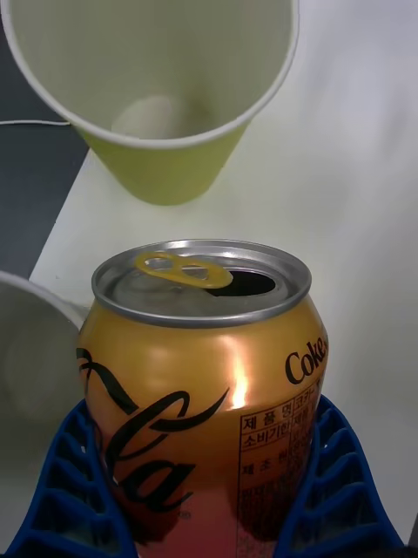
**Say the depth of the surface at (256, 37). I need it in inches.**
12.2 in

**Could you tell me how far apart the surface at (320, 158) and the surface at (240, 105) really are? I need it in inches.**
6.9 in

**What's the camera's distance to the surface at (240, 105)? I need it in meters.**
0.384 m

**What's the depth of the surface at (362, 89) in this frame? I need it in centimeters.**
51.6 cm

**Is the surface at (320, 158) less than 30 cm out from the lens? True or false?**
False

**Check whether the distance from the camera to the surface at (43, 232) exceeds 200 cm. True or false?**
False

